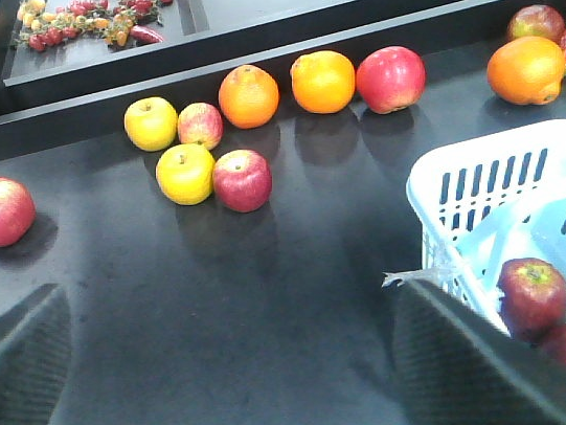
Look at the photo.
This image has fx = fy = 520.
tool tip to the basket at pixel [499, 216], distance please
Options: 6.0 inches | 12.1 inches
12.1 inches
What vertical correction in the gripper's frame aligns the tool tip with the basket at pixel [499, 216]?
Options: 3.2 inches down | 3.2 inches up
3.2 inches down
